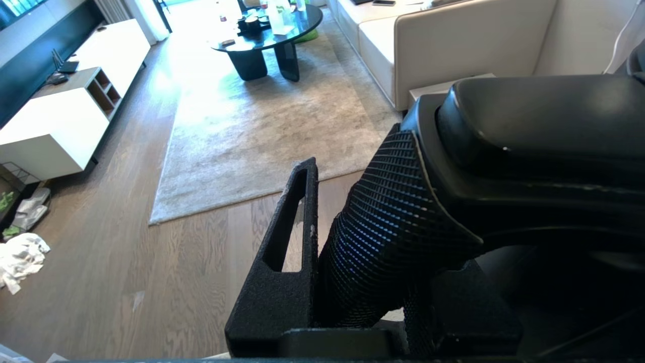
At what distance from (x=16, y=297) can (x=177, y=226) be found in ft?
2.786

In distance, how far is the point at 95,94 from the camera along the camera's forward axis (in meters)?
2.376

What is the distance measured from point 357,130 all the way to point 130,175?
1582mm

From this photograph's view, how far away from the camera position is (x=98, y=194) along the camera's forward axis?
2.136m

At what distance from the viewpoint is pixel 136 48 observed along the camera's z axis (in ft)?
10.374

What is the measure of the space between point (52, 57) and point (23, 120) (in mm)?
986

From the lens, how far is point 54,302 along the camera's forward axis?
1.588m

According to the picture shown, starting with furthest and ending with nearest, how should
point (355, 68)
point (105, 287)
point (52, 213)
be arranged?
point (355, 68), point (52, 213), point (105, 287)

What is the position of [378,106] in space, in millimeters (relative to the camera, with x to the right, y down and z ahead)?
(392, -549, 2277)

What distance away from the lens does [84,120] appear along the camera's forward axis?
2.201 metres

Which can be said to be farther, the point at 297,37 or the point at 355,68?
the point at 355,68

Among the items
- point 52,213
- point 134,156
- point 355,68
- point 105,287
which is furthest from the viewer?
point 355,68

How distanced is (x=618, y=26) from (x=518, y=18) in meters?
0.416

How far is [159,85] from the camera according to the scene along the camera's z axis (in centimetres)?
317.1

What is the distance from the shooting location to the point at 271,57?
10.053 ft

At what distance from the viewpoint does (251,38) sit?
239.0cm

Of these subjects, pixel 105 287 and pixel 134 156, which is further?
pixel 134 156

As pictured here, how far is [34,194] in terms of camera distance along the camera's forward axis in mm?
2124

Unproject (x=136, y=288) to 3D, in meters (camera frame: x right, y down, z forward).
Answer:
(-0.912, 0.508, 1.575)

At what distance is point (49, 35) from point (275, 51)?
1.955 meters

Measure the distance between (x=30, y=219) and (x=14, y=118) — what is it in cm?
69.5

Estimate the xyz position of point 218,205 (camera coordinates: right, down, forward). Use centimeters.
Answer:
(-60.2, 12.2, 188.6)

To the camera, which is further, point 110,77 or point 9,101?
point 110,77
